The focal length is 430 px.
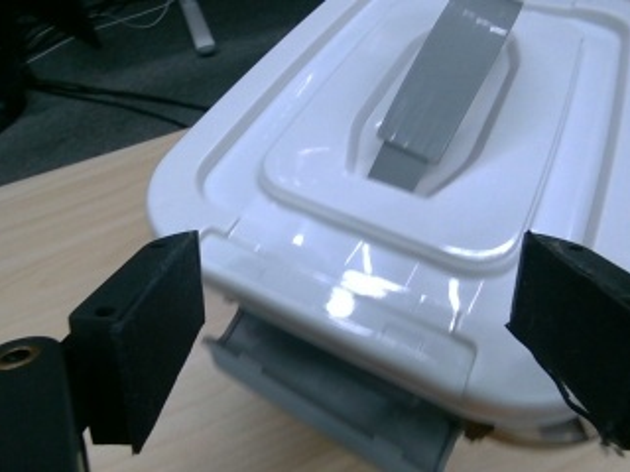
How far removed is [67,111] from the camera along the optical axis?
1389 mm

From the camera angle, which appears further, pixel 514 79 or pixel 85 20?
pixel 85 20

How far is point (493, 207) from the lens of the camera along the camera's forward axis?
0.151 metres

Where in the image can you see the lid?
(416, 197)

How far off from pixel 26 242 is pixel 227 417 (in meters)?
0.203

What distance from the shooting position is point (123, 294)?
0.072m

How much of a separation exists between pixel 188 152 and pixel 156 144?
22.7cm

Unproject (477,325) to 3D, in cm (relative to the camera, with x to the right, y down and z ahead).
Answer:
(4.7, 2.6, 12.3)

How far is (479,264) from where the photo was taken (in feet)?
0.449

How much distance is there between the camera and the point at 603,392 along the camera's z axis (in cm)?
7.0

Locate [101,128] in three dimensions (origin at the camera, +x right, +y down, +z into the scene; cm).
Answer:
(-66.5, -33.5, 133.6)

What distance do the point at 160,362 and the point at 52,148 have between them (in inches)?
57.60

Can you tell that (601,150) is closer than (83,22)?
Yes

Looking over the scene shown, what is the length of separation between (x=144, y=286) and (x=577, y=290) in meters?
0.077

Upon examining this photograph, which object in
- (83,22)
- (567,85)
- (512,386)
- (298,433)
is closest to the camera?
(512,386)

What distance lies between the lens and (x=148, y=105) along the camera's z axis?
1398mm

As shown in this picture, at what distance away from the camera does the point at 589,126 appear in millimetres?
171

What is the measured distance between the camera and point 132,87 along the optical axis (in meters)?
1.455
